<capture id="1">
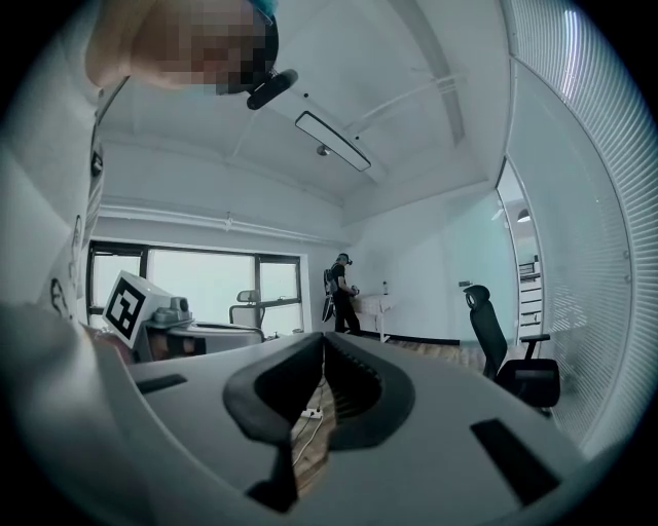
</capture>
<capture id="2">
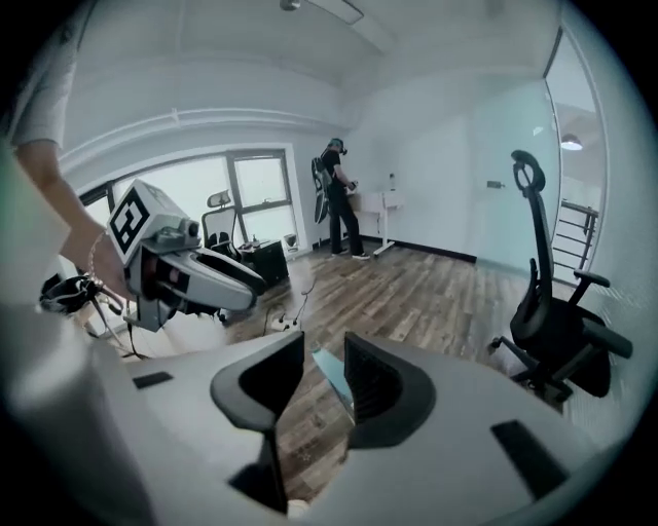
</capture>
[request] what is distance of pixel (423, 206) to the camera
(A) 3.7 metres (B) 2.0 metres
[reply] B
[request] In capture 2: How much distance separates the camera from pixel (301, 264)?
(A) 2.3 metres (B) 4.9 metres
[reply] A
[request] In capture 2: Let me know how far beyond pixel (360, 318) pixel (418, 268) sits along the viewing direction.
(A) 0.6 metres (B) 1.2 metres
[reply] A
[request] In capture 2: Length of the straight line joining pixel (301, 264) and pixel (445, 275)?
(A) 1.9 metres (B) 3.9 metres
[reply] A
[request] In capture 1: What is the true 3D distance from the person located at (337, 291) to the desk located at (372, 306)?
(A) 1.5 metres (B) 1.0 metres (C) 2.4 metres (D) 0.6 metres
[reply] D
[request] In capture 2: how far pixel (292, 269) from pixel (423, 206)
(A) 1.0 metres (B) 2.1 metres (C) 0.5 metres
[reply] B
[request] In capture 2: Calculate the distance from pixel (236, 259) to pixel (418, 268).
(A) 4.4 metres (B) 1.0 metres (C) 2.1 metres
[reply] C
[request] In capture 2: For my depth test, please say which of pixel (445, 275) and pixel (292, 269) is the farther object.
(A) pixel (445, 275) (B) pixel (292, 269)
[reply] B
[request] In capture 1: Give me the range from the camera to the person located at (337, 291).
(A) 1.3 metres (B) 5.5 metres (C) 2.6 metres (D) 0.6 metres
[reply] C
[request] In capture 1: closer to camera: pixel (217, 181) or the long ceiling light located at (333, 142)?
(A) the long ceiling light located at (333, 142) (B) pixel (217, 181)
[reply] A
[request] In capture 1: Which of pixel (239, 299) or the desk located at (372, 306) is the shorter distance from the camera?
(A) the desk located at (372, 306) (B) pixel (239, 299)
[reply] B
